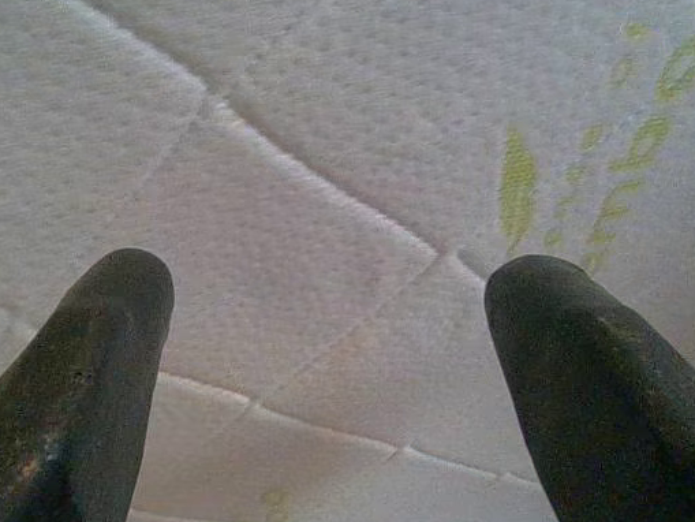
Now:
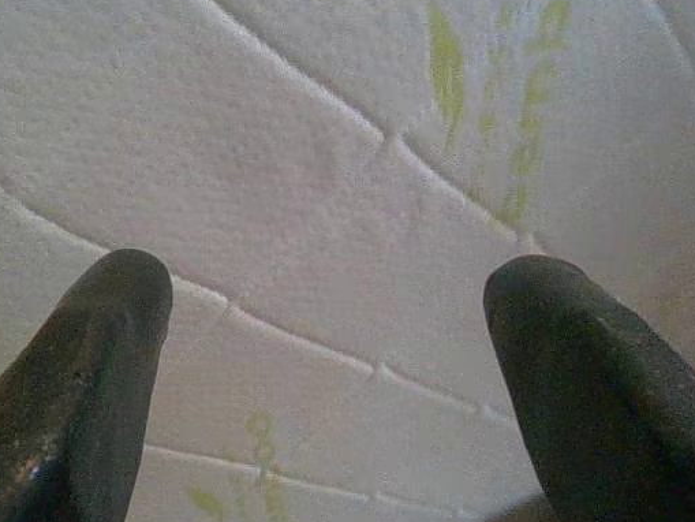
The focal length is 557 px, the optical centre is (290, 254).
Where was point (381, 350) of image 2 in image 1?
[408, 434]
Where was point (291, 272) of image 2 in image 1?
[320, 375]
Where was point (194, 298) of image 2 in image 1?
[215, 400]
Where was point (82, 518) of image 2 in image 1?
on the gripper
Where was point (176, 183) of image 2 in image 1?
[201, 304]
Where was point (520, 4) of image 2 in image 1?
[613, 124]
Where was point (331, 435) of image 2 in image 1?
[346, 501]
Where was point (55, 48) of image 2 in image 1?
[67, 182]
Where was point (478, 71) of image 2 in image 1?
[553, 190]
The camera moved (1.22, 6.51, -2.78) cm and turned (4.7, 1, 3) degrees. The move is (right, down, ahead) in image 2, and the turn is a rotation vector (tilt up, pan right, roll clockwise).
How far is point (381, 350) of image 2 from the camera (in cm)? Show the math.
Same point in image 1: (408, 434)
Lens distortion: small
Without the rotation = (408, 434) rotated by (-4.7, -1, -3) degrees = (412, 479)
Shift in y = 479 - 350 = 129 px
Pixels from centre = 479 - 254 = 225 px
Depth = (focal length * move down - pixels from centre * move ahead) / shift = (557 * 6.51 - 225 * (-2.78)) / 129 = (3626.07 - (-625.5)) / 129 = 4251.57 / 129 = 33.0 cm
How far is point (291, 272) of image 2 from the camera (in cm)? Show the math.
Same point in image 1: (320, 375)
Lens distortion: small
Without the rotation = (320, 375) rotated by (-4.7, -1, -3) degrees = (318, 422)
Shift in y = 422 - 272 = 150 px
Pixels from centre = 422 - 254 = 168 px
Depth = (focal length * move down - pixels from centre * move ahead) / shift = (557 * 6.51 - 168 * (-2.78)) / 150 = (3626.07 - (-467.04)) / 150 = 4093.11 / 150 = 27.3 cm
